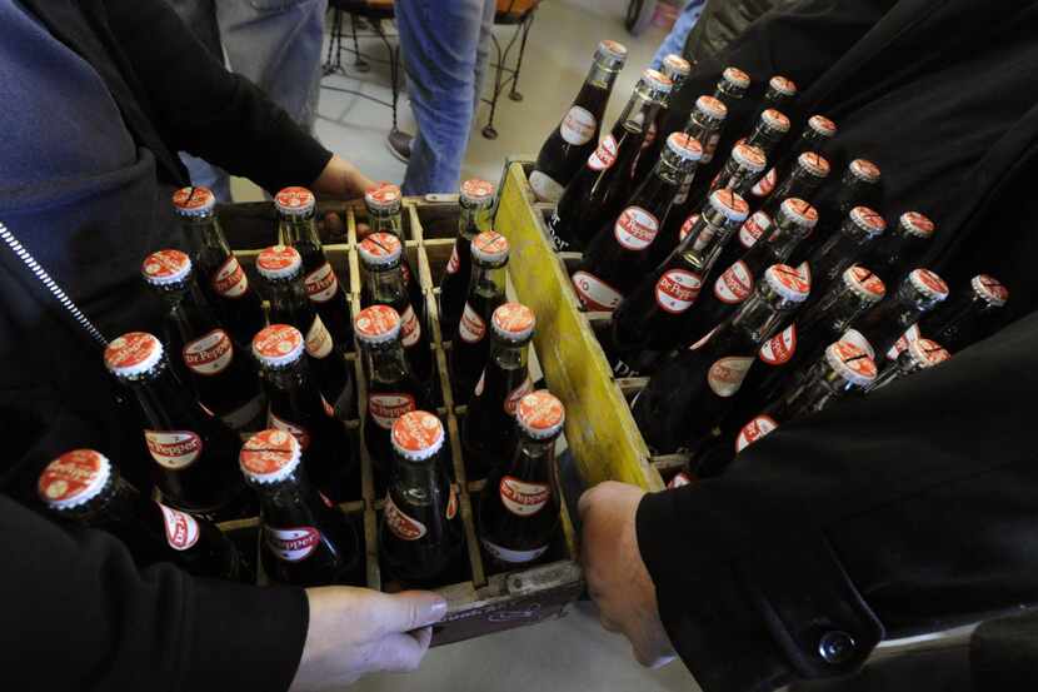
Input: Let me know the depth of the glass soda bottle seen at <134, 517>. Tell me briefly.
Output: 26.5 centimetres.
Input: How far is the red bottle cap seen at <74, 478> from me, looking through this camera? Tell me briefly.
Output: Roughly 22.9 centimetres from the viewpoint.
Input: Is point <708, 118> at a shallower depth than point <760, 318>?
Output: No
Input: For my depth test, please say which of point <30, 150> and point <694, 369> is the farther object. Tell me briefly.
Output: Point <694, 369>.
Input: Give the 3D distance separating point <760, 318> and the red bottle cap seen at <74, 478>. Tell me briefly.
Output: Roughly 32.5 centimetres in a straight line.
